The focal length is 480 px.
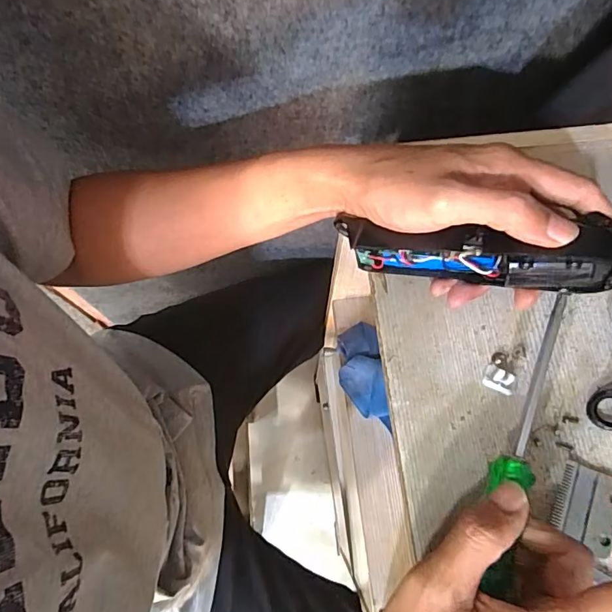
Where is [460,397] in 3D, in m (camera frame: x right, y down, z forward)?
(0.097, 0.058, 0.300)

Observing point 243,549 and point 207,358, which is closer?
point 243,549

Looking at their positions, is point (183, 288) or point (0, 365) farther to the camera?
point (183, 288)

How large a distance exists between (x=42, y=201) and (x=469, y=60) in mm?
370

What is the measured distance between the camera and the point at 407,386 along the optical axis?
30.3cm

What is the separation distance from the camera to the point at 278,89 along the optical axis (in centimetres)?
44.1

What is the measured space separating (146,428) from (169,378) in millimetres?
146

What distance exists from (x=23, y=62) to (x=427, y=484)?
422 mm

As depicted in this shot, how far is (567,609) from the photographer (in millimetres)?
196

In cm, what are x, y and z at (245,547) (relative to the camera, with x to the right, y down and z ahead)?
(-7.3, 29.2, 56.8)

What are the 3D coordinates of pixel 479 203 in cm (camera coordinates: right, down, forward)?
(8.9, -5.2, 25.1)

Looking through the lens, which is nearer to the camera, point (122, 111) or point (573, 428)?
point (573, 428)

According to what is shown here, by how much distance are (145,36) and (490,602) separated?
0.42 m

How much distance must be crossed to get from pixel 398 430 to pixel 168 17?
334 millimetres

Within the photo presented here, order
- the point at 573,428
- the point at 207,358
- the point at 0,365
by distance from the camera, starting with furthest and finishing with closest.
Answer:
the point at 207,358
the point at 573,428
the point at 0,365

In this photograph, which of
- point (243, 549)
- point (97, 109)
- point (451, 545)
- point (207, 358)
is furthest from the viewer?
point (207, 358)

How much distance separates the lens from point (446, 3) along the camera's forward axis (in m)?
0.38

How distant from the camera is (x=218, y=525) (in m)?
0.54

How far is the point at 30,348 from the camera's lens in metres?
0.29

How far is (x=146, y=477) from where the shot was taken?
413 mm

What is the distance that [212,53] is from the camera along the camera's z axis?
399 mm

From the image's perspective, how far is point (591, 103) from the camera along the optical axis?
13.02 inches

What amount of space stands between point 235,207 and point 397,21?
0.655ft
